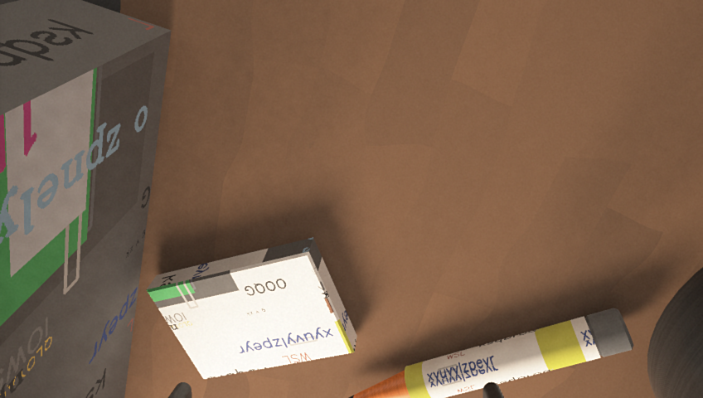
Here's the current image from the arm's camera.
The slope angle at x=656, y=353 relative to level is 86 degrees.
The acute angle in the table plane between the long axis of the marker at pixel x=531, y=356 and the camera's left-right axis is 27 degrees.
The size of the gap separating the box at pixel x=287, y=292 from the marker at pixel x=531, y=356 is 1.9 cm.
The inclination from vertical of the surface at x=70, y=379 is 0 degrees.
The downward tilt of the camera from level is 60 degrees.
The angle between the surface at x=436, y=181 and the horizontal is 0 degrees.
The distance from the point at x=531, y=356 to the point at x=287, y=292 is 8.5 cm.
